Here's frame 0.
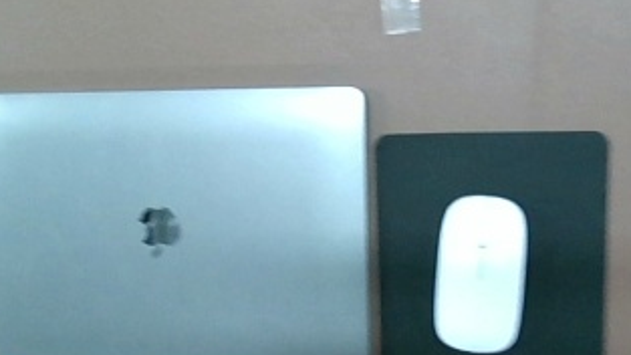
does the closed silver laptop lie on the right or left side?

Left

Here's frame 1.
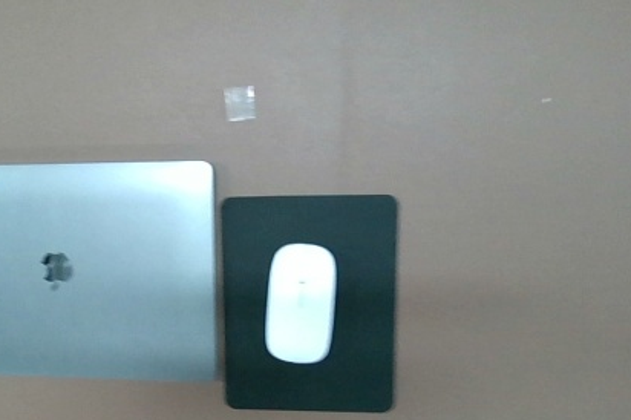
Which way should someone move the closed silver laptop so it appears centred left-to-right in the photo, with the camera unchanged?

Right

